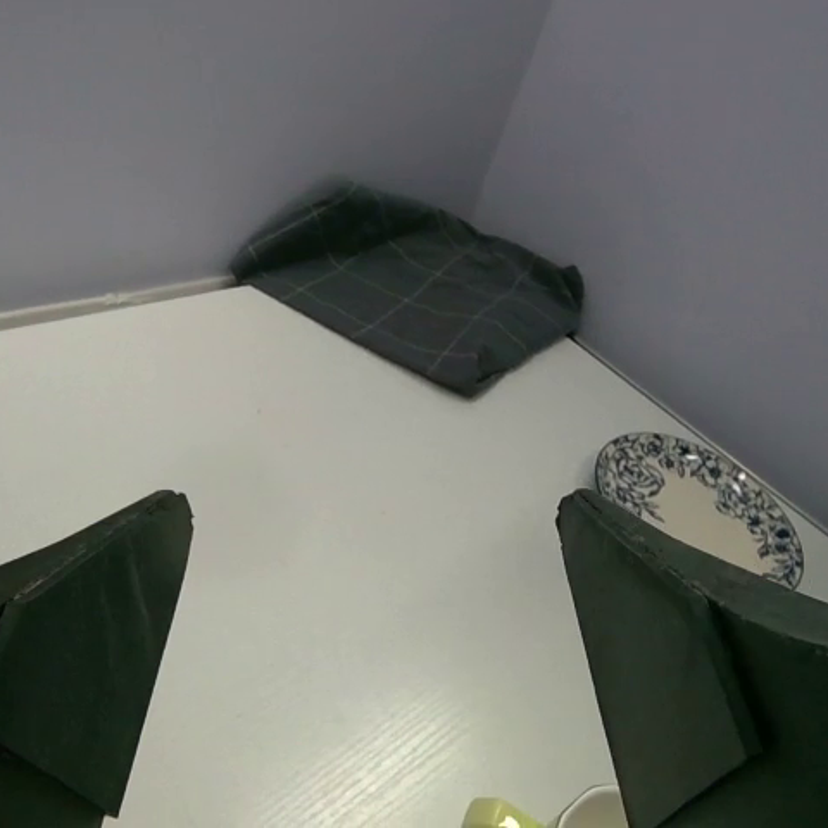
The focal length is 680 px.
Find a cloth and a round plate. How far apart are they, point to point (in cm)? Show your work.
Cloth: at (454, 302), depth ≈ 84.3 cm
Round plate: at (673, 482), depth ≈ 70.2 cm
Offset in the image plane ≈ 30.4 cm
Depth offset = 84.3 - 70.2 = 14.1 cm
Total distance = sqrt(offset in the image plane^2 + depth offset^2) = sqrt(30.4^2 + 14.1^2) = 33.5 cm
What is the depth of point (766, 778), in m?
0.069
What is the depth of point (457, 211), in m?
1.008
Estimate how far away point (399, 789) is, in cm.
41.2
